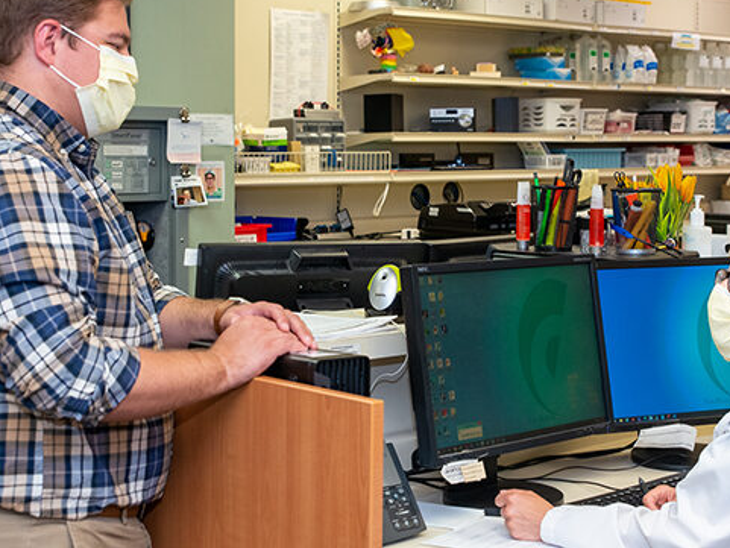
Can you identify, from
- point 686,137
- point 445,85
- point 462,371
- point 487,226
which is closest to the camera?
point 462,371

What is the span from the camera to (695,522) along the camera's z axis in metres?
1.78

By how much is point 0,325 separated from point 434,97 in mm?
4421

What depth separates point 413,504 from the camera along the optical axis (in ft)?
6.55

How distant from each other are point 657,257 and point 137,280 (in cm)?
123

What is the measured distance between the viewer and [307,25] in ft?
17.2

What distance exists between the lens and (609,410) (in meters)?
2.33

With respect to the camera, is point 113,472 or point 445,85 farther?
point 445,85

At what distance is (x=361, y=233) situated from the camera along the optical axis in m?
5.43

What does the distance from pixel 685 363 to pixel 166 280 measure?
2.01m

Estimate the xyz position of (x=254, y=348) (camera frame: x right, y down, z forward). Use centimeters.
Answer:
(-15, 10, 168)

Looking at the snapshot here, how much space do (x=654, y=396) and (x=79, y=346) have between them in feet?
4.26

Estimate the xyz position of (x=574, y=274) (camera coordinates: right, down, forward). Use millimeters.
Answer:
(407, 0, 2311)

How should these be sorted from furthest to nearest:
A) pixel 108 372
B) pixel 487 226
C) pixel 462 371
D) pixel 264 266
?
pixel 487 226, pixel 264 266, pixel 462 371, pixel 108 372

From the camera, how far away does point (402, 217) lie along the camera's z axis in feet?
18.6

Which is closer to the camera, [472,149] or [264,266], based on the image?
[264,266]

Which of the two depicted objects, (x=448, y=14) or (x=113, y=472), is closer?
(x=113, y=472)

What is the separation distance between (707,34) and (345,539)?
6083 millimetres

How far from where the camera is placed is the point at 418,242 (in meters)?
2.72

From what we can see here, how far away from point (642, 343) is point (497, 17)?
131 inches

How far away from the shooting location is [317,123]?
4966 mm

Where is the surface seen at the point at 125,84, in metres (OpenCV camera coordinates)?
(-0.36, -0.29, 1.84)

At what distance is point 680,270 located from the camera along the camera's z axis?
2.46 m
